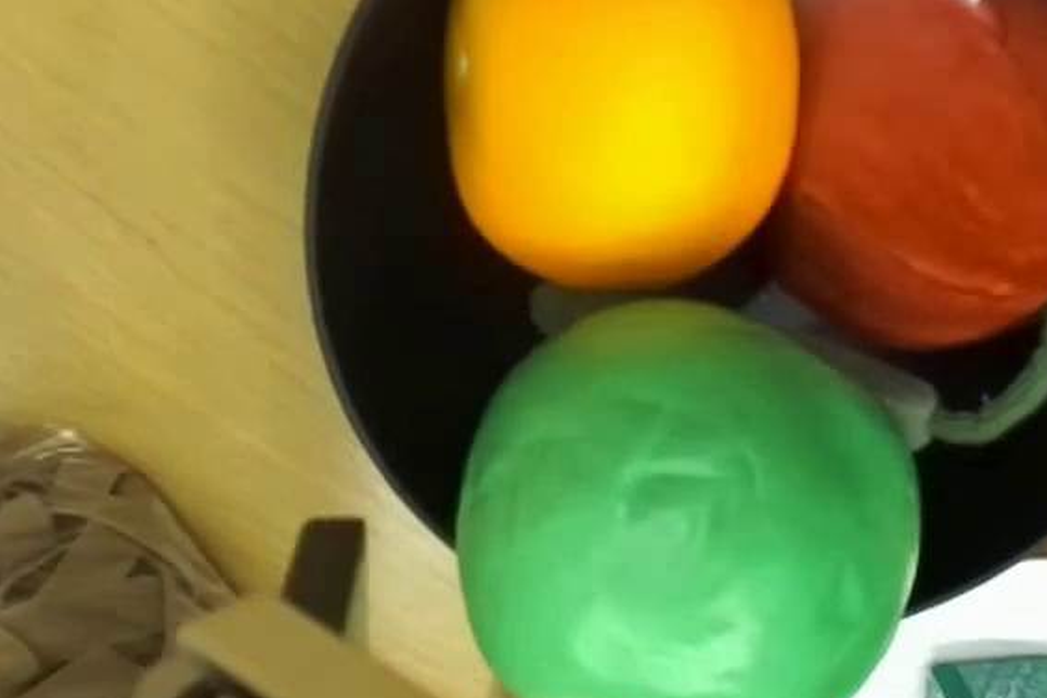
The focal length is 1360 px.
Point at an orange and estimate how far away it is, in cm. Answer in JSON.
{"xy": [622, 75], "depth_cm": 21.8}
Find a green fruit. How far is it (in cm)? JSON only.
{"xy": [689, 539], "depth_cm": 19.9}
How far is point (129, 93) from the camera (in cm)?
29.3
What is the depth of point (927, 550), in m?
0.285
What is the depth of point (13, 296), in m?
0.311
